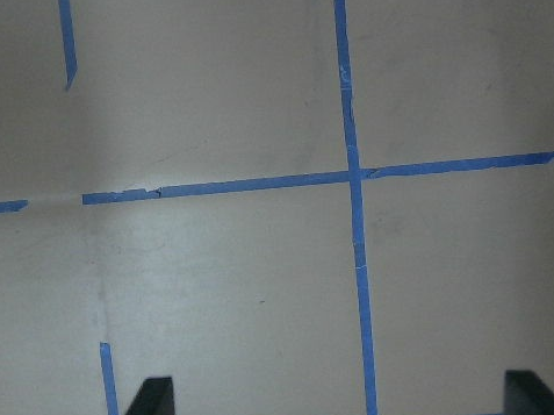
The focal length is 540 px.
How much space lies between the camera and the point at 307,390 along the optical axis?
20.34 inches

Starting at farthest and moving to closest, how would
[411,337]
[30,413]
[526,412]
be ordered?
[30,413] > [411,337] > [526,412]

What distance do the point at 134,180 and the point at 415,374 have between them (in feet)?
1.042

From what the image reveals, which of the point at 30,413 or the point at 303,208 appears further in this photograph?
the point at 30,413

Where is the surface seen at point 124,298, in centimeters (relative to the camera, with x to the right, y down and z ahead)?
(-14.3, 8.5, 51.6)

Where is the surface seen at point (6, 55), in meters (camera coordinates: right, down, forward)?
(-0.245, -0.138, 0.492)

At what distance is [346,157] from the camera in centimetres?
48.5

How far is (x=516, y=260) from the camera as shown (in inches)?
19.19

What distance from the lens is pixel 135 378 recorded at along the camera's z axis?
1.726 feet

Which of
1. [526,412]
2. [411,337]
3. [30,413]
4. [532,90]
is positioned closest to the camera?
[526,412]

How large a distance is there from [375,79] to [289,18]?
0.093m

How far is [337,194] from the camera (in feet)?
1.607

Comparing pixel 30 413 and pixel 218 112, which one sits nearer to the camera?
pixel 218 112

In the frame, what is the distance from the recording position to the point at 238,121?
0.487 metres

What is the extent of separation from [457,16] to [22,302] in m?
0.477

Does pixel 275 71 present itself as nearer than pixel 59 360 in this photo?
Yes

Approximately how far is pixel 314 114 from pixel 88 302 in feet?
0.903

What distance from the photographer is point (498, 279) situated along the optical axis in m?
0.491

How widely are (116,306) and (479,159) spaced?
1.183ft

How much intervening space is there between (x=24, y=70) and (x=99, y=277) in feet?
0.658

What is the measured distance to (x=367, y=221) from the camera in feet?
1.612

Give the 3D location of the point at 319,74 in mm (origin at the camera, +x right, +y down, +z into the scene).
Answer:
(38, -118, 477)

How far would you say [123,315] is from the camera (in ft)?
1.701
